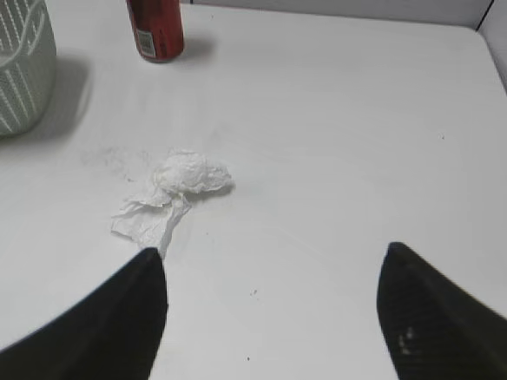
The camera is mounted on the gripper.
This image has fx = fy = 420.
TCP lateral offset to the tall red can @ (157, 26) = 0.11m left
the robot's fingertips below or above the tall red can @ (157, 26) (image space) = below
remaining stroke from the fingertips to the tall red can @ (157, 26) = 0.38m
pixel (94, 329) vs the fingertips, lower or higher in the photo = lower
